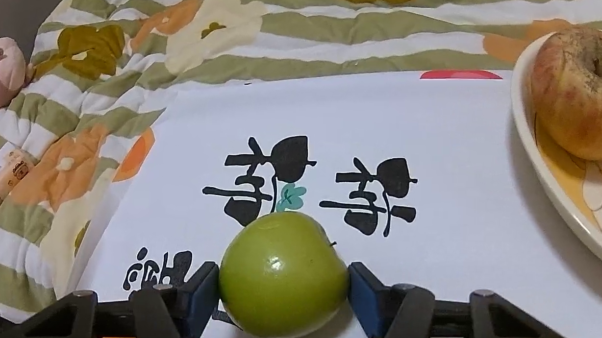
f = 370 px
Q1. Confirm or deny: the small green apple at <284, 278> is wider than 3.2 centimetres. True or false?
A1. True

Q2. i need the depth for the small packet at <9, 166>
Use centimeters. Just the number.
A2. 62.0

